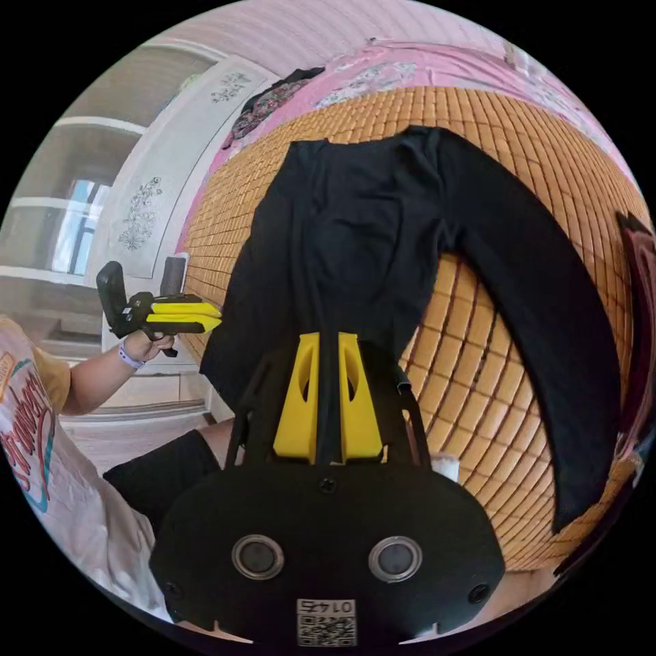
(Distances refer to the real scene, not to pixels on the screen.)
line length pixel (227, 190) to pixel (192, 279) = 0.318m
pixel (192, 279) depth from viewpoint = 0.528m
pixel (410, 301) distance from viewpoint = 0.175m
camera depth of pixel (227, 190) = 0.472m
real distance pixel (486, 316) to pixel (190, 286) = 0.742m
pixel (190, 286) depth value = 0.535m
